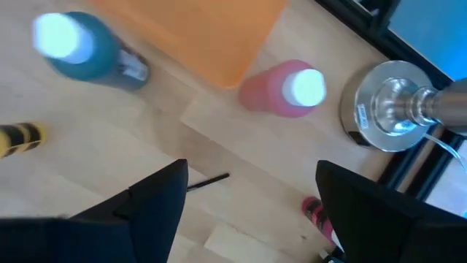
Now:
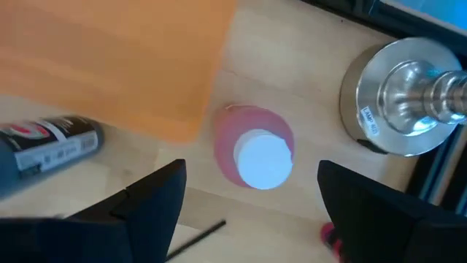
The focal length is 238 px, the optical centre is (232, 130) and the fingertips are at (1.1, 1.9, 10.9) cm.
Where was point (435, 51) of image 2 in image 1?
[417, 75]
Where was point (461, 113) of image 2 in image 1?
[430, 117]
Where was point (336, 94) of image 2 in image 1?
[338, 95]
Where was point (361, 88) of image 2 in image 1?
[359, 93]
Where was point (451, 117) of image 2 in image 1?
[424, 120]
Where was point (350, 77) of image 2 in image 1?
[351, 85]
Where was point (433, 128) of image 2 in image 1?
[410, 131]
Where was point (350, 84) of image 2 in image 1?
[351, 89]
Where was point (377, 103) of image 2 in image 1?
[370, 106]
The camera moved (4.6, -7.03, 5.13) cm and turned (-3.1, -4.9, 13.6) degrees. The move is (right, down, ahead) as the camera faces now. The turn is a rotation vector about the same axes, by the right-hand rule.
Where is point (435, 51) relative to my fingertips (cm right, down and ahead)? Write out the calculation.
Same point in image 1: (417, 75)
Lens distortion: small
With the camera's turn undone = (417, 75) rotated by (3.1, 4.9, -13.6) degrees = (434, 8)
Parallax in y = 8 - 51 = -43 px
Pixels from centre = 8 - 130 = -122 px
Depth = (focal length × move down - pixels from centre × move ahead) / parallax = (238 × (-7.03) - (-122) × 5.13) / (-43) = (-1673.14 - (-625.86)) / (-43) = -1047.28 / (-43) = 24.4 cm
Right of the camera ≈ 21.1 cm
Down from the camera ≈ -8.2 cm
From the fingertips = (right, down, depth) - fingertips = (21.1, -8.2, 24.4) - (1.1, 1.9, 10.9) = (20.0, -10.1, 13.5) cm
Between the fingers? no
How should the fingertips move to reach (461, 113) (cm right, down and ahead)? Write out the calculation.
Same point in image 1: (430, 117)
Lens distortion: small
With the camera's turn undone = (430, 117) rotated by (3.1, 4.9, -13.6) degrees = (458, 50)
Parallax in y = 50 - 113 = -63 px
Pixels from centre = 50 - 130 = -80 px
Depth = (focal length × move down - pixels from centre × move ahead) / parallax = (238 × (-7.03) - (-80) × 5.13) / (-63) = (-1673.14 - (-410.4)) / (-63) = -1262.74 / (-63) = 20.0 cm
Right of the camera ≈ 19.5 cm
Down from the camera ≈ -1.4 cm
From the fingertips = (right, down, depth) - fingertips = (19.5, -1.4, 20.0) - (1.1, 1.9, 10.9) = (18.4, -3.3, 9.1) cm
Between the fingers? no
